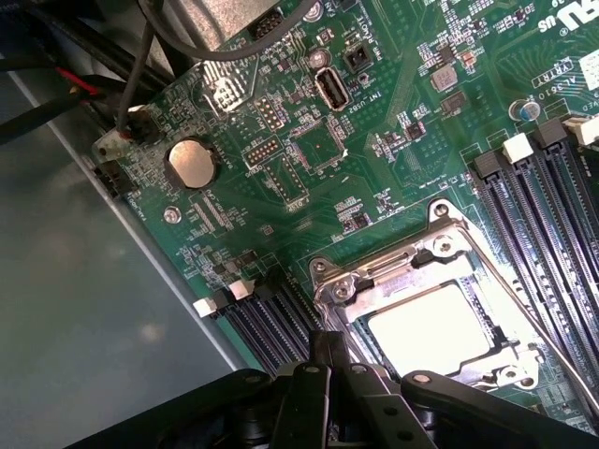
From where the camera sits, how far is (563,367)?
163mm

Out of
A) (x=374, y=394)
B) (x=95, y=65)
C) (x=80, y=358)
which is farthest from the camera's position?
(x=80, y=358)

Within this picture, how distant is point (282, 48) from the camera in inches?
5.33

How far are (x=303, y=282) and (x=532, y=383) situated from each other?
11.6 cm

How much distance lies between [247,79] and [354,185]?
0.059 meters

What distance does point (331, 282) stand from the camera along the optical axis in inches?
6.39

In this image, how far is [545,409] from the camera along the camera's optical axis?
0.174 m

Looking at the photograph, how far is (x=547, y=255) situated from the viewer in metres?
0.144

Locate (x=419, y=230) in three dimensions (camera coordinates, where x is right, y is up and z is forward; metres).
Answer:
(0.050, -0.001, 0.152)

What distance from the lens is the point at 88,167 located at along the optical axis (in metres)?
0.159

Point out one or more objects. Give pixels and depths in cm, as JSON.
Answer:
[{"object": "cpu", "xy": [431, 329], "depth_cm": 15.9}]

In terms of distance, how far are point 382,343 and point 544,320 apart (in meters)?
0.069

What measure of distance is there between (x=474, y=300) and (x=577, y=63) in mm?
94

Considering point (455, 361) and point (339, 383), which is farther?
point (455, 361)

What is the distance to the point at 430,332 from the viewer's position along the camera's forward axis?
160 millimetres

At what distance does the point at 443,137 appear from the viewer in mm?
137

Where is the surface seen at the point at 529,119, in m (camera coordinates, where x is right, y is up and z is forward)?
(0.077, 0.037, 0.122)

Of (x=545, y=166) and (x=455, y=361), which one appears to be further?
(x=455, y=361)
